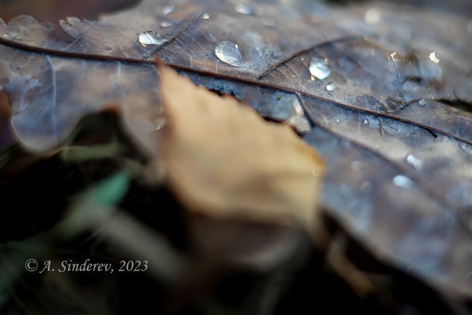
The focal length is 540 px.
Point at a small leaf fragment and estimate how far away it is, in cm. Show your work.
Position in the image: (234, 158)
Edge pixels: (163, 108), (317, 213)
Size in the image = √((317 - 163)² + (213 - 108)²) = 186 px
True size ≈ 2.9 cm
Depth = focal length · true size / size in the image = 540 · 2.9 / 186 = 8.4 cm
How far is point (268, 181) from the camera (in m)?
0.08
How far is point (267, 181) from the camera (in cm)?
8.4
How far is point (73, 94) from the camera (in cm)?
9.5
